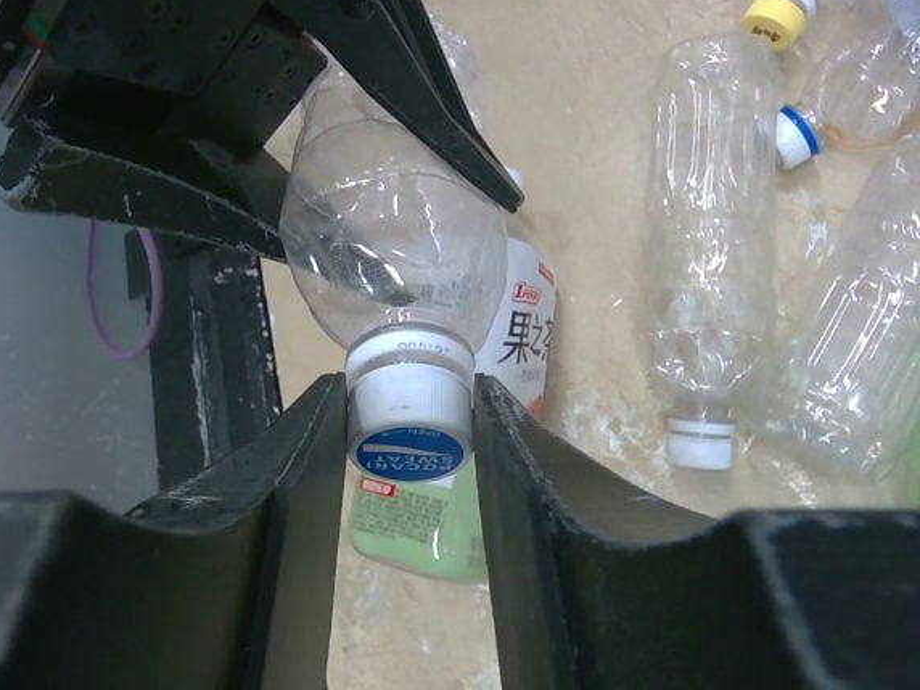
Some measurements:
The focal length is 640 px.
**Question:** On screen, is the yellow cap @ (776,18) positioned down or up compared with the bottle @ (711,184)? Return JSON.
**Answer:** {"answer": "up"}

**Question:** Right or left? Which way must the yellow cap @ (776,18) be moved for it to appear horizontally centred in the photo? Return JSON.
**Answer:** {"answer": "left"}

